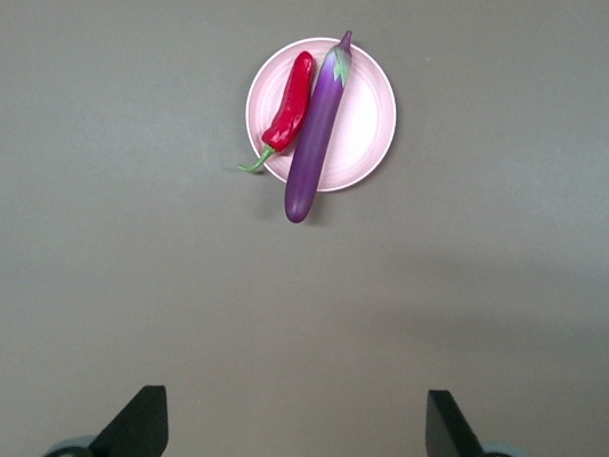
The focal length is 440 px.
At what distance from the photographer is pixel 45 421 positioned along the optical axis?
67.4cm

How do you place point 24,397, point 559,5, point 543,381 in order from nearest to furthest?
point 559,5, point 543,381, point 24,397

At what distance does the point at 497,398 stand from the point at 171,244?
52.7 cm

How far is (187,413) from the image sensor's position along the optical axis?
659 millimetres

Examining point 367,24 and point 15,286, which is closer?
point 367,24

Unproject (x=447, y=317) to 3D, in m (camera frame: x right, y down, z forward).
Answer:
(0.206, 0.128, 0.623)

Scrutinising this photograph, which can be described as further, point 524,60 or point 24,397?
point 24,397

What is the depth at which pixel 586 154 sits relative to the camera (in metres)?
0.593

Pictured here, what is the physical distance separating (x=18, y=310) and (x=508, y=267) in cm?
71.4

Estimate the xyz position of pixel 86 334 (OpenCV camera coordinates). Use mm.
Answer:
(-322, 157, 658)

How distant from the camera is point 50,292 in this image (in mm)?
655

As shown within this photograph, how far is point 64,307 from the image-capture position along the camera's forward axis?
0.656 m

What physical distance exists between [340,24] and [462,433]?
585mm

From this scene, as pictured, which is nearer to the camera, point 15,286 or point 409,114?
point 409,114

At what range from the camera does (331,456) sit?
2.138 feet

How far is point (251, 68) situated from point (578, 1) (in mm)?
443

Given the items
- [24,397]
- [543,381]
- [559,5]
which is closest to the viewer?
[559,5]

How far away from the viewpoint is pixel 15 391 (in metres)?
0.672

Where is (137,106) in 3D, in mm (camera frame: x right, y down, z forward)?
(-229, -167, 624)

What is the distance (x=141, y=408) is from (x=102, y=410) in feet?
2.082

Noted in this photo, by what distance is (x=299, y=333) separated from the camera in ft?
2.092

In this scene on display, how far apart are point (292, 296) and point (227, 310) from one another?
3.81 inches

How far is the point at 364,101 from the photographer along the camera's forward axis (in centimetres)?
59.8
